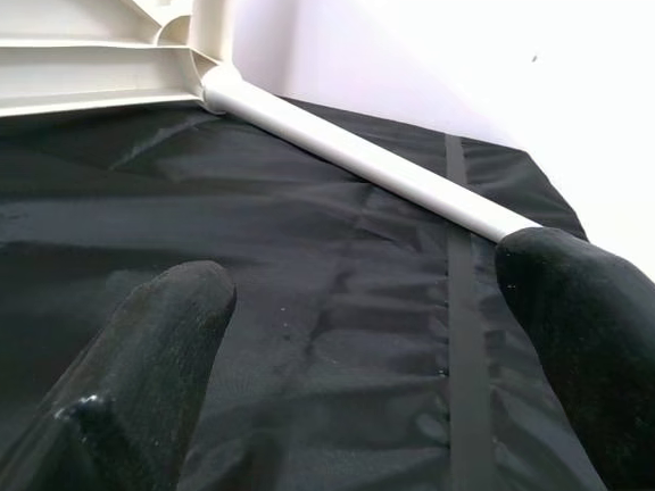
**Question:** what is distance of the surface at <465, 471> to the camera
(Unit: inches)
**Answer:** 6.7 in

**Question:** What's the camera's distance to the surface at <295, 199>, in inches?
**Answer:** 12.6 in

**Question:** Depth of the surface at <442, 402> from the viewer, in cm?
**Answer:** 19.6 cm

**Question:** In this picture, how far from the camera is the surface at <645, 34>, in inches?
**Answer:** 19.3 in

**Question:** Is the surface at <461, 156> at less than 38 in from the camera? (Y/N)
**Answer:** Y

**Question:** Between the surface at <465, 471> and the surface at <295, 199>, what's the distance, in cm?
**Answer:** 20.3 cm

